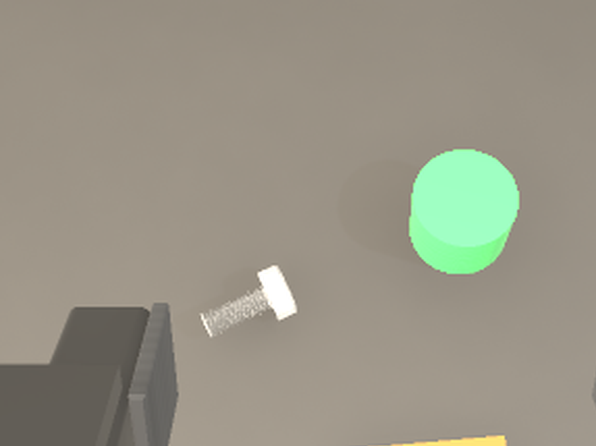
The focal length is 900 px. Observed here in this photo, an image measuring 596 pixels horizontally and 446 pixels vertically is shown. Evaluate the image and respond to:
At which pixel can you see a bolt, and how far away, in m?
(254, 303), 0.328 m

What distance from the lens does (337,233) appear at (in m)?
0.35

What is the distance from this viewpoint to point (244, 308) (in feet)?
1.07

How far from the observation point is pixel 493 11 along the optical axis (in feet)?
1.24

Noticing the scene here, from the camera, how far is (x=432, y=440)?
1.047ft

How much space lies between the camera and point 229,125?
369 mm

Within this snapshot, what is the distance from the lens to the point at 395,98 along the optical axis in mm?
367

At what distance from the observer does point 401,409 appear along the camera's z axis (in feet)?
1.06

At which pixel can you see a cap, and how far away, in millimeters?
(462, 210), 314 millimeters

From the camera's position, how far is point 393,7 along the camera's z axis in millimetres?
383
